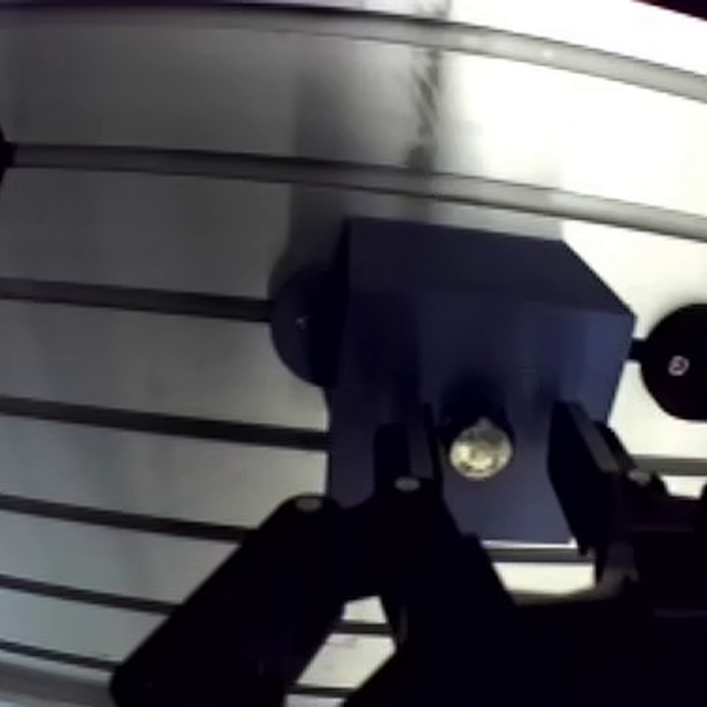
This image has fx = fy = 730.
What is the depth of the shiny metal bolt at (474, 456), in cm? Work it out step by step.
Physical size ~ 1.5 cm
Opposite edges: (459, 472), (500, 431)
Size in the image = sqrt((500 - 459)**2 + (472 - 431)**2) = 58 px
Depth = focal length * physical size / size in the image = 730 * 1.5 / 58 = 18.9 cm
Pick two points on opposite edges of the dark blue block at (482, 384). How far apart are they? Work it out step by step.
Physical size ~ 7.3 cm
Opposite edges: (340, 367), (612, 400)
Size in the image = sqrt((612 - 340)**2 + (400 - 367)**2) = 274 px
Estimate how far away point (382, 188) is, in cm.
23.3
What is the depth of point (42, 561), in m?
0.297
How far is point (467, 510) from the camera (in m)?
0.198
